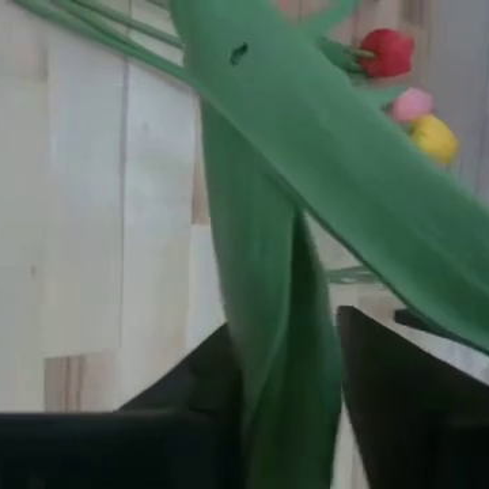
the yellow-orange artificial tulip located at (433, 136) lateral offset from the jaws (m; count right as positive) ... +0.121
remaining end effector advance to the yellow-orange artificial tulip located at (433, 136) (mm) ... 237
